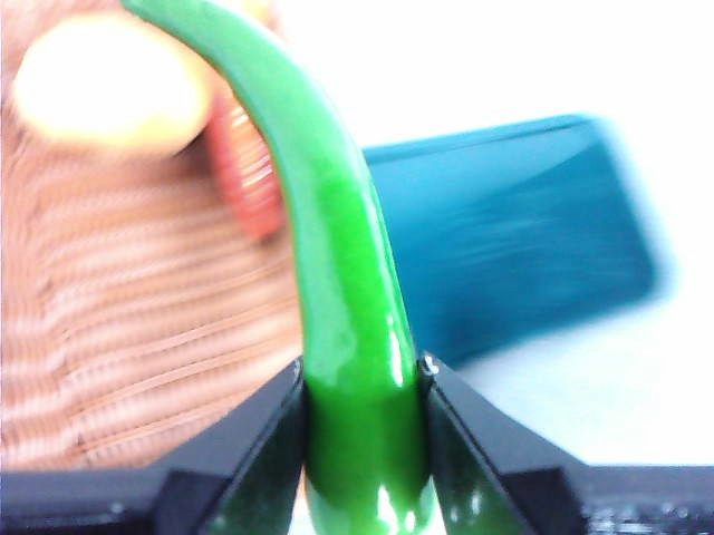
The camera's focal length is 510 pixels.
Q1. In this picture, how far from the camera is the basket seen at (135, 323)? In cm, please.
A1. 27.4 centimetres

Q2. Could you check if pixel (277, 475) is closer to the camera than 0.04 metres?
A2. no

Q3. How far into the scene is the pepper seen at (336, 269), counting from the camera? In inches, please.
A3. 4.5 inches

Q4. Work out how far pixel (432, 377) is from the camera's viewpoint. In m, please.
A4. 0.114 metres

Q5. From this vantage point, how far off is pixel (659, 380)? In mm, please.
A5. 366 millimetres

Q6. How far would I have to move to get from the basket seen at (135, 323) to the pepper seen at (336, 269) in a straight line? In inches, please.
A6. 7.9 inches

